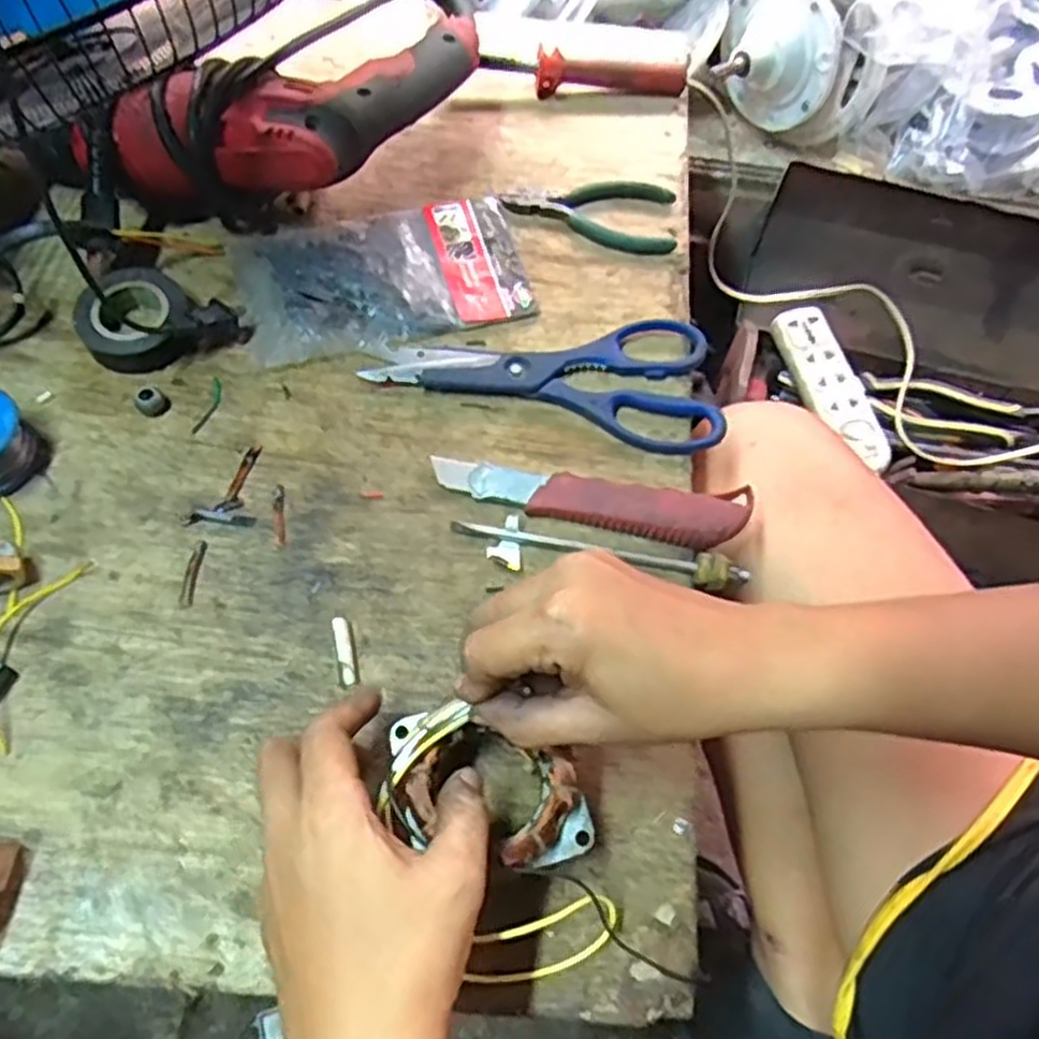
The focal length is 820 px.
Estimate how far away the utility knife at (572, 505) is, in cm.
44.2
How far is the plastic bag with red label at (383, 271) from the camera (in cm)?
50.2
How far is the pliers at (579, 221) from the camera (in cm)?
53.5
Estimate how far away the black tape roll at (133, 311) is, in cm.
47.3
